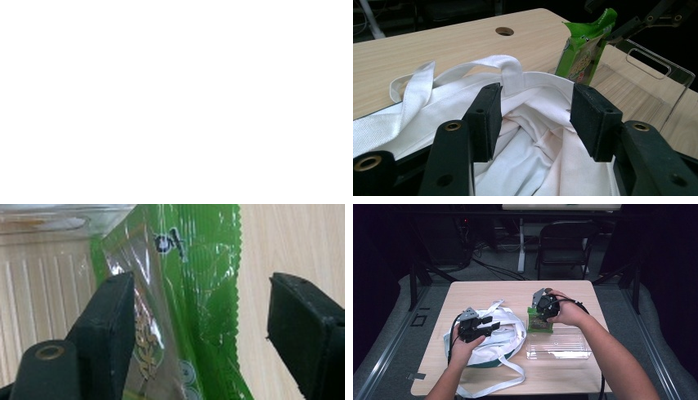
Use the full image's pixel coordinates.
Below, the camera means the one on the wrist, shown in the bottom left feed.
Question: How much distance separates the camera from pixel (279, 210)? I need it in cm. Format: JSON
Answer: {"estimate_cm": 30.8}

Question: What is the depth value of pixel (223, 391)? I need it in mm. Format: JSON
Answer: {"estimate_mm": 109}

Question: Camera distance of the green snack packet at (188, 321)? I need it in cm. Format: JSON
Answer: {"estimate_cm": 11.3}

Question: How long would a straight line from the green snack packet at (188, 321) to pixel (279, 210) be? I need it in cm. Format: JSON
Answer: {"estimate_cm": 24.0}

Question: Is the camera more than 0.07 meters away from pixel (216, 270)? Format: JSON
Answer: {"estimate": true}

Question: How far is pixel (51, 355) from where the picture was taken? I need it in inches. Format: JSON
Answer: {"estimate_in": 2.7}

